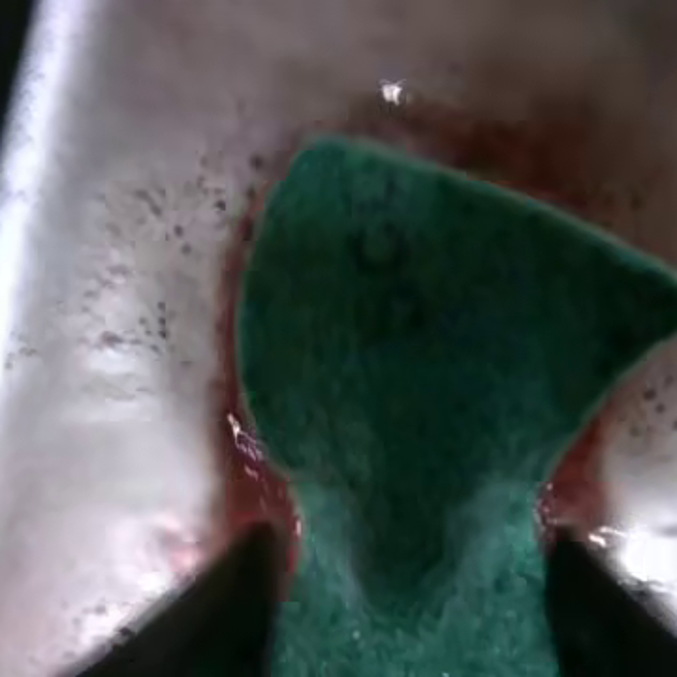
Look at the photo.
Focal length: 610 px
How big is the sideways gap from the hand to the green sponge at <427, 377>, and which way?
3 mm to the right.
How far does the hand have to reach forward to get level with the green sponge at <427, 377>?
7 mm.
As seen by the hand camera, should the hand move up or down to line up on the green sponge at <427, 377>?
Up.
